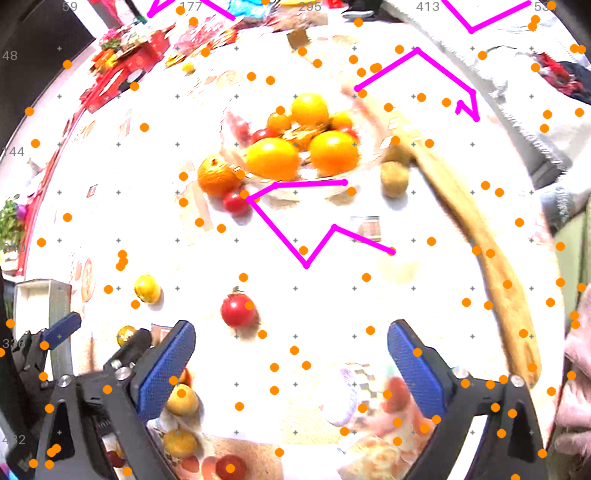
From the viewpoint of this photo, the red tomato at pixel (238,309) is 138 millimeters away.
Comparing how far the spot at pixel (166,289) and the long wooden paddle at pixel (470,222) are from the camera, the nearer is the long wooden paddle at pixel (470,222).
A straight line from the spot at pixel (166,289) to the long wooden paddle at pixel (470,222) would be 238 millimeters long.
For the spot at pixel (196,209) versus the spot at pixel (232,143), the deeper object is the spot at pixel (196,209).
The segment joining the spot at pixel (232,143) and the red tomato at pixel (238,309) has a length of 118 millimeters.
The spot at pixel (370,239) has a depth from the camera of 158 millimeters.
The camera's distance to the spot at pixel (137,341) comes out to 130 millimeters.
